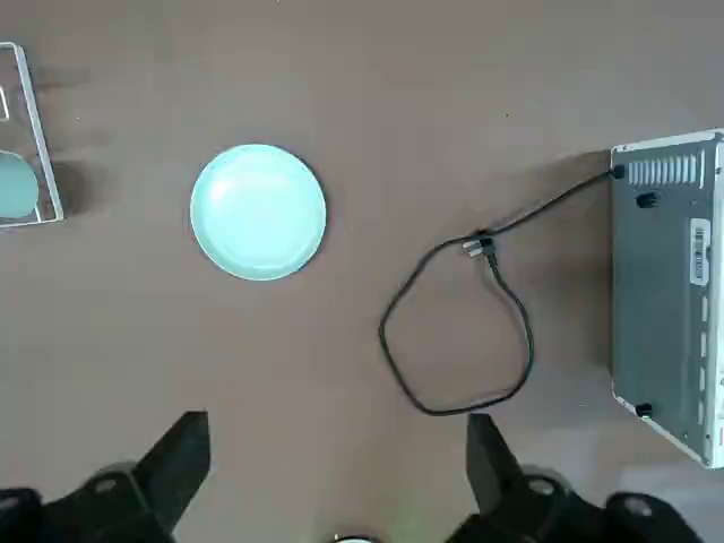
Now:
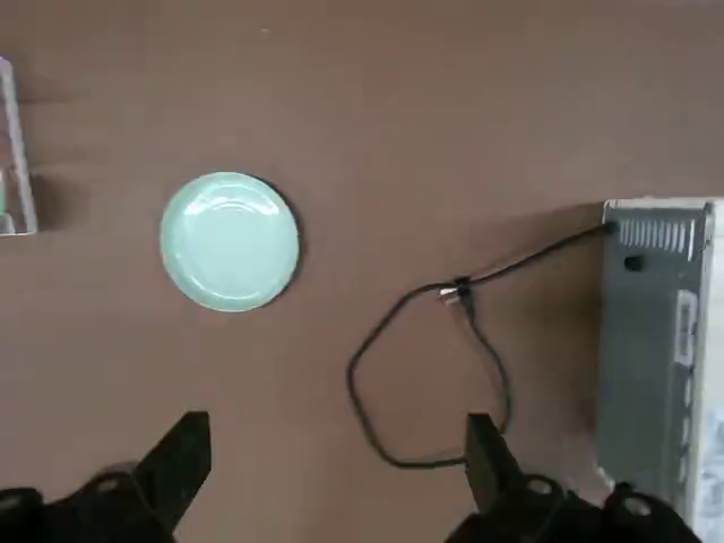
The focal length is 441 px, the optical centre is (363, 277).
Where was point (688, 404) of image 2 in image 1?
[705, 319]
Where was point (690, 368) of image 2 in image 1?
[706, 286]
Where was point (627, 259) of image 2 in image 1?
[638, 198]
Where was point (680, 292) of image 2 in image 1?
[692, 220]
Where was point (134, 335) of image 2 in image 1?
[169, 313]
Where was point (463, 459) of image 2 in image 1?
[494, 401]
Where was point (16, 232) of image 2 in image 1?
[42, 220]
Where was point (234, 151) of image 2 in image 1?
[255, 123]
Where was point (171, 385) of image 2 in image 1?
[210, 358]
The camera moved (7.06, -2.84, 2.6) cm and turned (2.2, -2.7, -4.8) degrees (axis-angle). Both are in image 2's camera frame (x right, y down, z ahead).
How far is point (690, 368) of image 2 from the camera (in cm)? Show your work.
Match in image 1: (706, 286)
Lens distortion: small
With the camera's turn undone = (706, 286) rotated by (-2.2, 2.7, 4.8) degrees = (739, 334)
Shift in x = 739 - 690 = 49 px
Pixels from centre = 739 - 363 = 376 px
Depth = (focal length × move right - pixels from centre × move ahead) / shift = (441 × 7.06 - 376 × 2.6) / 49 = (3113.46 - 977.6) / 49 = 2135.86 / 49 = 43.6 cm
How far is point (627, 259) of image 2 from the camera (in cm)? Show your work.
Match in image 1: (638, 198)
Lens distortion: small
With the camera's turn undone = (638, 198) rotated by (-2.2, 2.7, 4.8) degrees = (671, 238)
Shift in x = 671 - 627 = 44 px
Pixels from centre = 671 - 363 = 308 px
Depth = (focal length × move right - pixels from centre × move ahead) / shift = (441 × 7.06 - 308 × 2.6) / 44 = (3113.46 - 800.8) / 44 = 2312.66 / 44 = 52.6 cm
